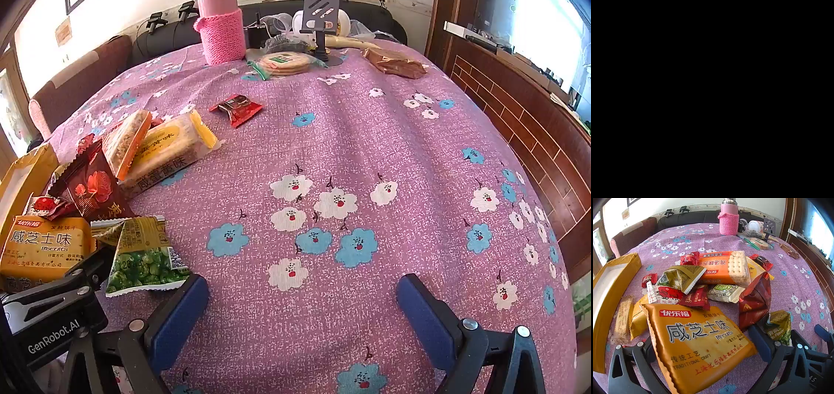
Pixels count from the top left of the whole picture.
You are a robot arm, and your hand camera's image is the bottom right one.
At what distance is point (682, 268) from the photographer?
0.371 feet

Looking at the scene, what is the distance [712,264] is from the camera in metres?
0.136

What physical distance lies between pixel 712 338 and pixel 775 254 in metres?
0.337

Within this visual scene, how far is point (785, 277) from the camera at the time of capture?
17.2cm

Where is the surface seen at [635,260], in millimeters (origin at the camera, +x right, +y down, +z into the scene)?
(-188, -95, 171)

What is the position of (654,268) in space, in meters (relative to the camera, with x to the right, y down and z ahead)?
(-0.131, -0.069, 0.191)

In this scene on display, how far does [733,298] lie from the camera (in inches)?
4.50

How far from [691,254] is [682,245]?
0.512ft

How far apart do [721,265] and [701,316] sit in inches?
3.24

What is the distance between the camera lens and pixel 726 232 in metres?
0.303

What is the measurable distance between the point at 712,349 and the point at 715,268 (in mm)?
106

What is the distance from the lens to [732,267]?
12.3 cm

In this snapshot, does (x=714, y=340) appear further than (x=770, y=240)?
No

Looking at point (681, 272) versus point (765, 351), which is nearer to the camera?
point (765, 351)

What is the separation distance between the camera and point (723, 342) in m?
0.071

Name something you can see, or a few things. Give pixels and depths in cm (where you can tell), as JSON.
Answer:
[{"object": "purple flowered tablecloth", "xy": [793, 282]}, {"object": "orange soda cracker pack", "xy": [725, 267], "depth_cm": 12.6}, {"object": "large orange cheese biscuit packet", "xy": [697, 342], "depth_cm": 6.0}, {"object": "green pea packet", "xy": [780, 327], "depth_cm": 8.1}, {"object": "dark red bag", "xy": [755, 302], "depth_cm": 7.5}, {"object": "open yellow box", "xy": [609, 291]}]

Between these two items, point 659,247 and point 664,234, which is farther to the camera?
point 664,234

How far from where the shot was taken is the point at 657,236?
389 mm
